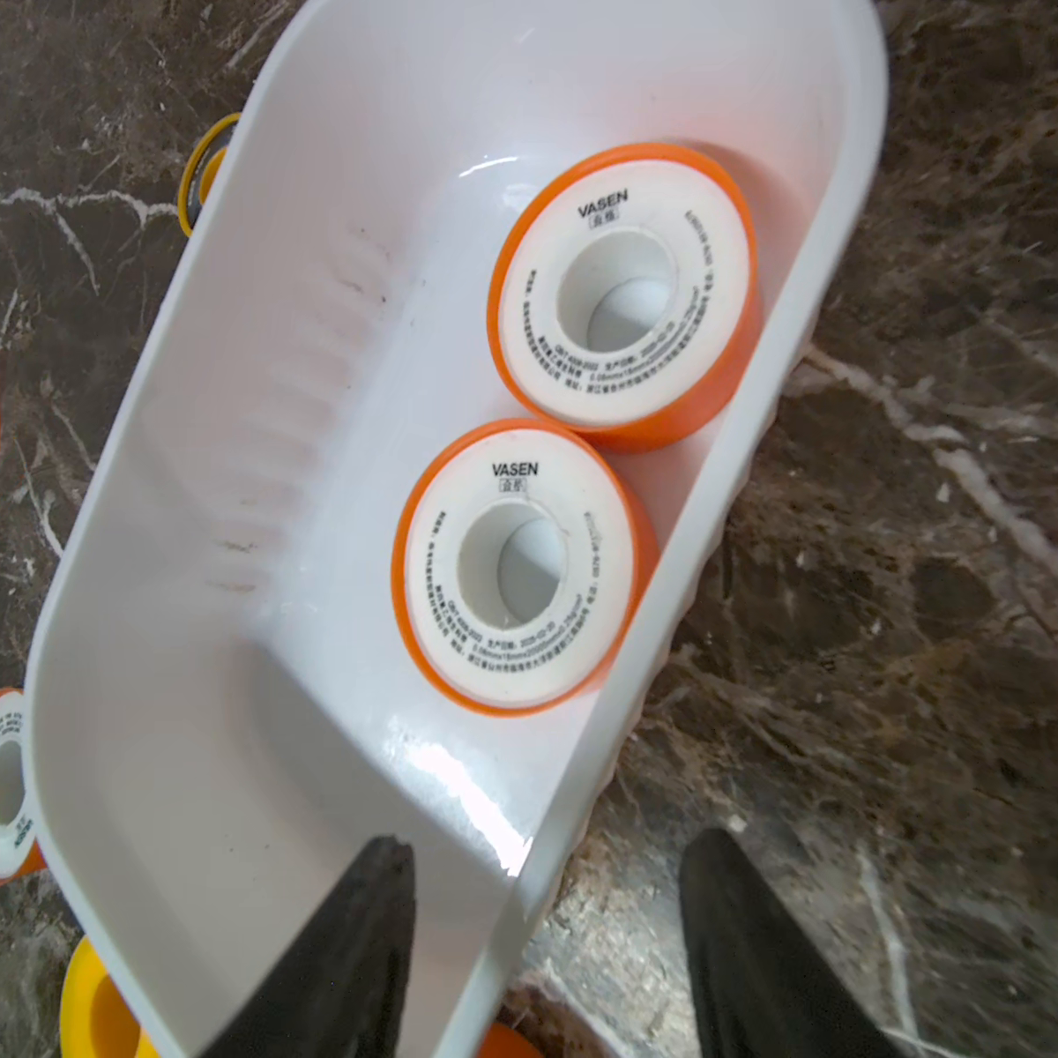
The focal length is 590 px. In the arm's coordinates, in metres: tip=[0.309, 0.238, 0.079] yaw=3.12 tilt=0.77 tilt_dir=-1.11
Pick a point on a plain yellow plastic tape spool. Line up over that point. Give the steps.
Plain yellow plastic tape spool: at (105, 1016)
Going straight down, the gripper lands at: (565, 851)
Error right in the image ≈ -0.186 m
Error up in the image ≈ -0.083 m
Image right, in the arm's axes = (cos(yaw), sin(yaw)) = (cos(3.12), sin(3.12)) = (-1.000, 0.022)
Image up, in the arm's axes = (-sin(yaw), cos(yaw)) = (-0.022, -1.000)
Move = error right · image right + error up · image up = -0.186 · (-1.000, 0.022) + (-0.083) · (-0.022, -1.000) = (0.188, 0.079) m
New position = tip + move = (0.309, 0.238) + (0.188, 0.079) = (0.497, 0.317) m
Distance to move = √(0.188² + 0.079²) = 0.204 m
Lined up already (within 0.02 m)? 0.204 ≥ 0.02, so no
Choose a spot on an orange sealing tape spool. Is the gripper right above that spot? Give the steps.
Orange sealing tape spool: at (622, 314)
Going straight down, the gripper lands at: (565, 851)
Error right in the image ≈ -0.002 m
Error up in the image ≈ 0.118 m
Image right, in the arm's axes = (cos(yaw), sin(yaw)) = (cos(3.12), sin(3.12)) = (-1.000, 0.022)
Image up, in the arm's axes = (-sin(yaw), cos(yaw)) = (-0.022, -1.000)
Move = error right · image right + error up · image up = -0.002 · (-1.000, 0.022) + 0.118 · (-0.022, -1.000) = (-0.001, -0.118) m
New position = tip + move = (0.309, 0.238) + (-0.001, -0.118) = (0.308, 0.120) m
Distance to move = √((-0.001)² + (-0.118)²) = 0.118 m
Lined up (within 0.02 m)? 0.118 ≥ 0.02, so no
